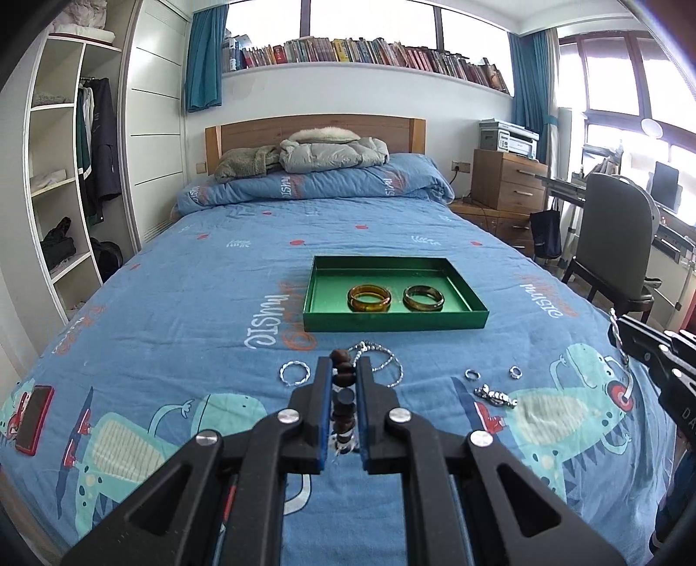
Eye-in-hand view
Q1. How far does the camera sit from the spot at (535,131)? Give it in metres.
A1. 1.486 m

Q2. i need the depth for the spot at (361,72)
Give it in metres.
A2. 1.426 m

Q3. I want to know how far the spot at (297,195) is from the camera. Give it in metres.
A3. 1.310 m

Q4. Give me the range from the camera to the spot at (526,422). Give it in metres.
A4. 0.250 m

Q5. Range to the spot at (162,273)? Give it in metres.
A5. 0.606 m

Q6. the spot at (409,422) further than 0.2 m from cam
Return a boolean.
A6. false

